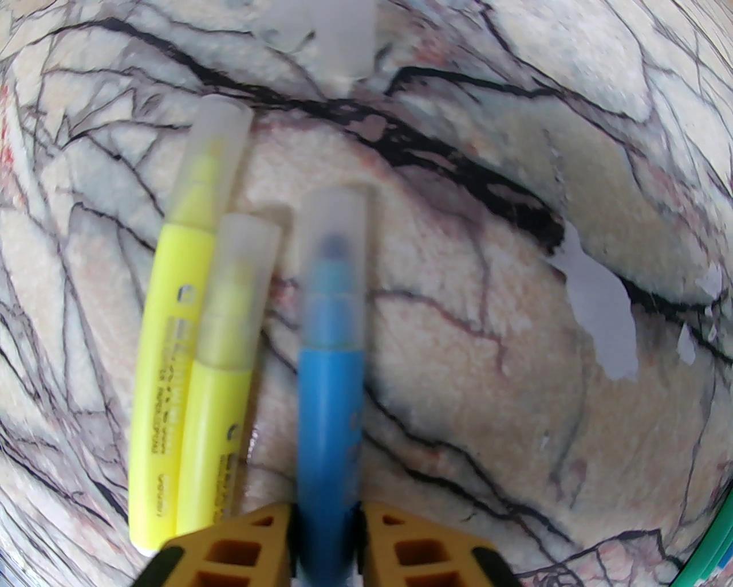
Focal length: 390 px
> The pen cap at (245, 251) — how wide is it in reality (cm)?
1.4 centimetres or so.
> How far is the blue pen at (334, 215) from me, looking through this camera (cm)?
Around 9.0 centimetres.
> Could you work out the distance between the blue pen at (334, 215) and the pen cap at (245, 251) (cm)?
2.3 centimetres
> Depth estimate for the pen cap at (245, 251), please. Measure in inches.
3.5 inches, roughly.
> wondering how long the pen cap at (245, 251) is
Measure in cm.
Maybe 3.6 centimetres.
